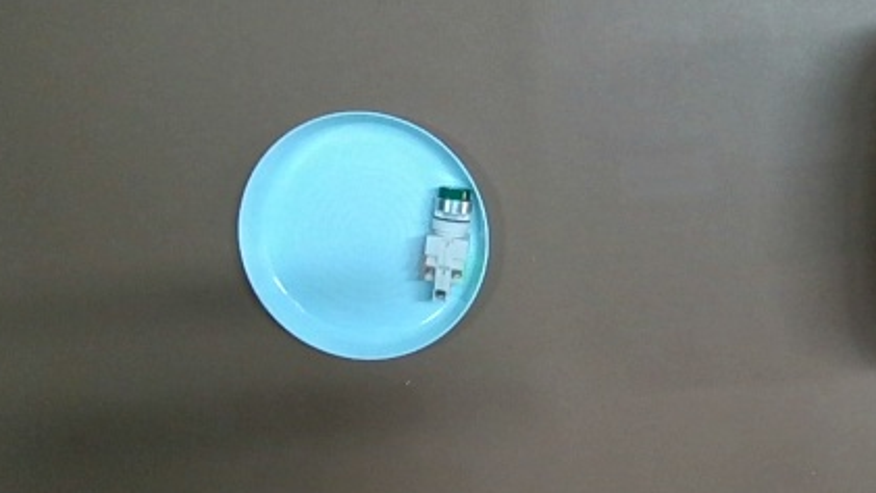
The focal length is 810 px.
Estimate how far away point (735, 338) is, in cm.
62.1
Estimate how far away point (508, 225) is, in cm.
60.4
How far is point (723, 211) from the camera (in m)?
0.60
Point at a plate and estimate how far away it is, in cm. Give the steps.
Position in the image: (340, 194)
Opposite edges: (238, 236), (487, 236)
Apparent span = 487 − 238 = 249 px
Physical span ≈ 18.6 cm
Distance from the camera = focal length × physical span ÷ apparent span = 810 × 18.6 ÷ 249 = 60.5 cm
